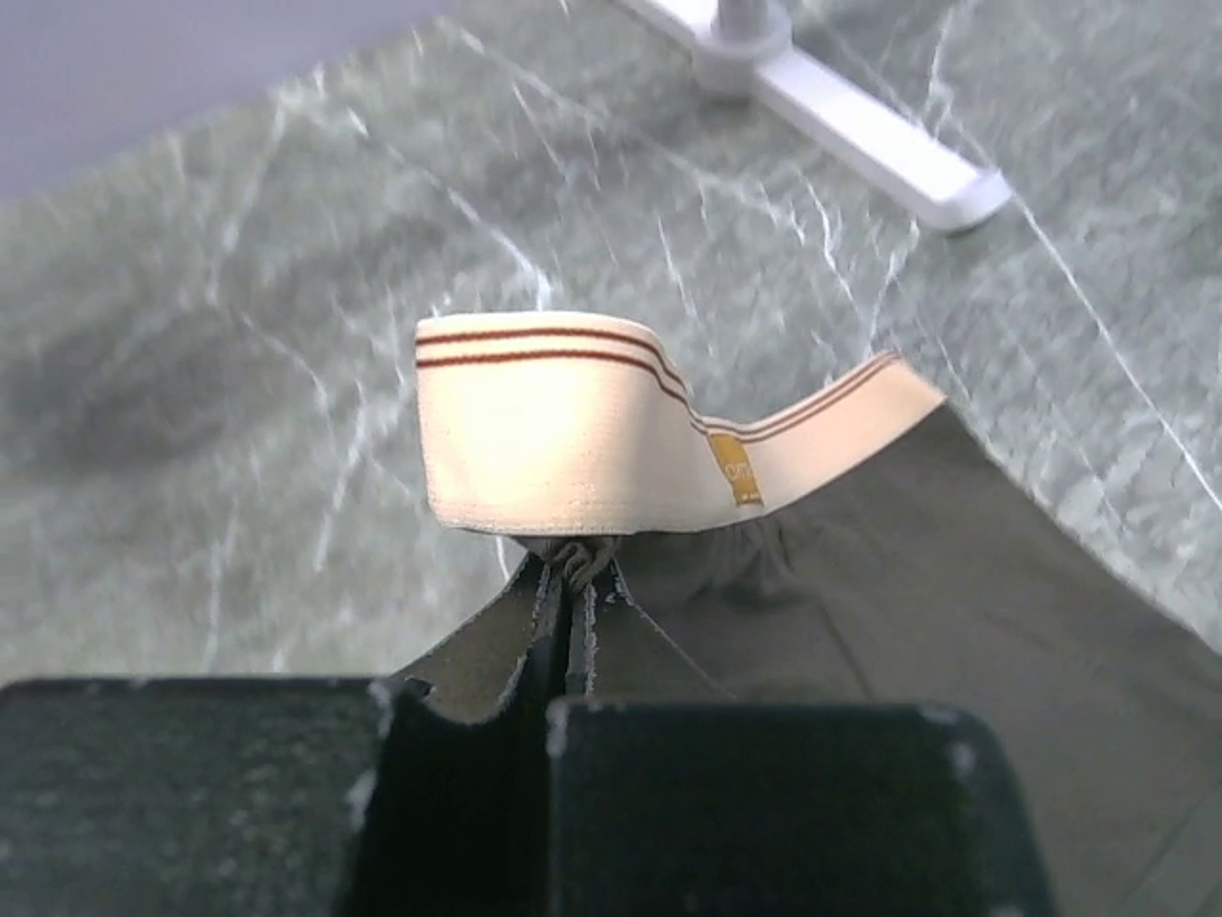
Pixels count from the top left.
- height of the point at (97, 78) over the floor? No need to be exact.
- 0.04 meters
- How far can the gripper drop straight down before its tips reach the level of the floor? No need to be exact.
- 0.15 meters
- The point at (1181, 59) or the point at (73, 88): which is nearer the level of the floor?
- the point at (1181, 59)
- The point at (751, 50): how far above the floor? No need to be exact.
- 0.03 meters
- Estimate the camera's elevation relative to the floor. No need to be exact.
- 0.29 meters
